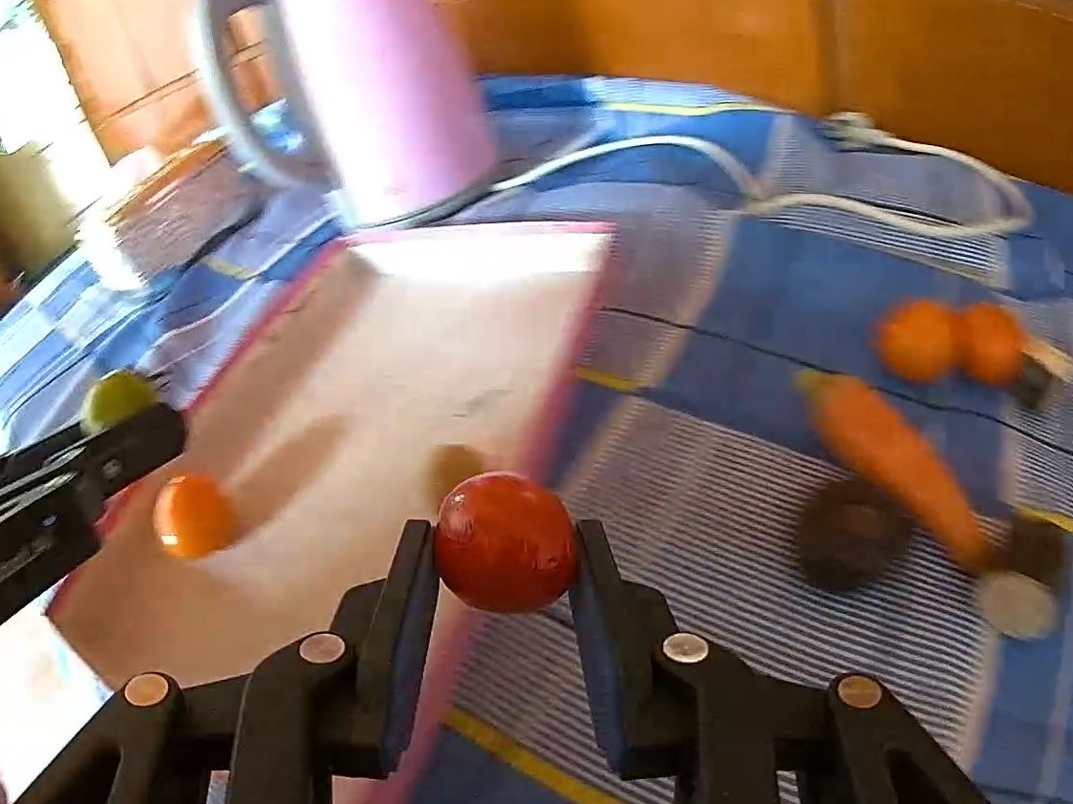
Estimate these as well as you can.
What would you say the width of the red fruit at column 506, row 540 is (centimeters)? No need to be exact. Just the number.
3
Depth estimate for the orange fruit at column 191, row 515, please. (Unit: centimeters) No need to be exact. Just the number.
22
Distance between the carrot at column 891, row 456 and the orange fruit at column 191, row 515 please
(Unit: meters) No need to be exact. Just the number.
0.28
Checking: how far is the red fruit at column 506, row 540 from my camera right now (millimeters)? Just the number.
105
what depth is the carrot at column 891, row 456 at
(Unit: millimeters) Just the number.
174
